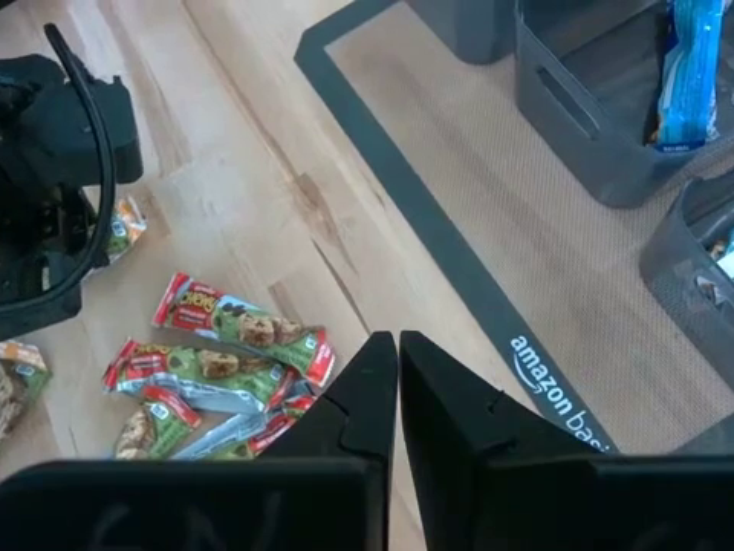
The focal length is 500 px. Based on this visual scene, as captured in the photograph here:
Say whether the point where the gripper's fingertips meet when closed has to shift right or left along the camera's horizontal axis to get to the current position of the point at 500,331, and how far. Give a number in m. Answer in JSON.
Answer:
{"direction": "right", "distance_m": 0.075}

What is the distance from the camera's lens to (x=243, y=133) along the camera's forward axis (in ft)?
1.273

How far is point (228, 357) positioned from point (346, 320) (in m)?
0.078

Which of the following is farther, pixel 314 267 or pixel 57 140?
pixel 314 267

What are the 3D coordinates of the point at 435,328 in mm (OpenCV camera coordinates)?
(43, 33, 318)

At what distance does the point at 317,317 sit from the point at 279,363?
40mm

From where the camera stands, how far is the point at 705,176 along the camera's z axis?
0.924 feet

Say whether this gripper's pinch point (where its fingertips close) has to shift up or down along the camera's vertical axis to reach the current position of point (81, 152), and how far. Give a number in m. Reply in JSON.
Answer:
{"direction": "up", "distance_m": 0.080}

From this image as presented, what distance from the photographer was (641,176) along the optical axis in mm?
277

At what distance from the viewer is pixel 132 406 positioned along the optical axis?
332mm

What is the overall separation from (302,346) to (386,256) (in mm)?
84

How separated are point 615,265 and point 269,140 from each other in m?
0.260

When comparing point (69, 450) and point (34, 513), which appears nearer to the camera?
point (34, 513)

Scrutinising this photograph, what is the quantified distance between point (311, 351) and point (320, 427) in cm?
24.3

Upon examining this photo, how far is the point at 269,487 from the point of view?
3.4cm

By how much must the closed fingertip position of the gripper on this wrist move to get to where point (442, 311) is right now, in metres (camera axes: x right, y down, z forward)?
(0.040, 0.005, 0.211)

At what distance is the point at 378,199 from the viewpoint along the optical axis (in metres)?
0.352

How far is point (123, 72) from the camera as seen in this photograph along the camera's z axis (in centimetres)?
42.9

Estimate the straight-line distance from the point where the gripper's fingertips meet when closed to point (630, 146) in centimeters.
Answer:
21.4

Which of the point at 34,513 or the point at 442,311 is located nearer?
the point at 34,513

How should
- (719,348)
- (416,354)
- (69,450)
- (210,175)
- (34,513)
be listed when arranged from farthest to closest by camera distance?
(210,175) > (69,450) > (719,348) > (416,354) > (34,513)

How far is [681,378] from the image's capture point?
0.943ft

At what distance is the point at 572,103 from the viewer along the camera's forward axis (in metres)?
0.281

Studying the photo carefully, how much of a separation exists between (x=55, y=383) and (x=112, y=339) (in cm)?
5.0

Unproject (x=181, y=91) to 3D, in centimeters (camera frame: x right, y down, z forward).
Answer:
(-15.6, -15.4, 41.2)

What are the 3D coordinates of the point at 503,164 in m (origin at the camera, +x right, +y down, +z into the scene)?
(0.095, -0.077, 0.346)

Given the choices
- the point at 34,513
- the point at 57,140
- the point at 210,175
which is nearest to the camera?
the point at 34,513
